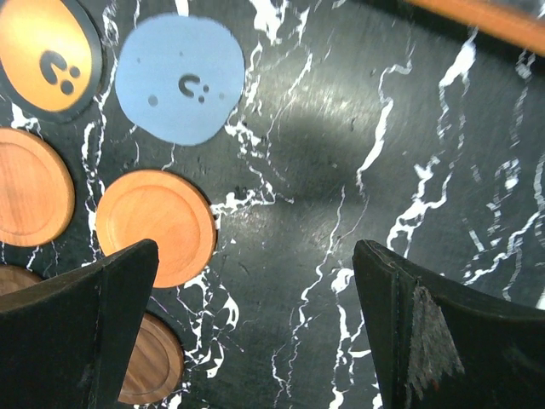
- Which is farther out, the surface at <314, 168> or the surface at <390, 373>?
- the surface at <314, 168>
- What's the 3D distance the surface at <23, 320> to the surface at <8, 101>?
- 0.241 m
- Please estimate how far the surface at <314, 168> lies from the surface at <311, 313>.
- 0.112 m
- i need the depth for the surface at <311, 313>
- 0.256 m
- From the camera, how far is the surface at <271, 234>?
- 0.244 m
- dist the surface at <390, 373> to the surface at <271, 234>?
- 0.147 m
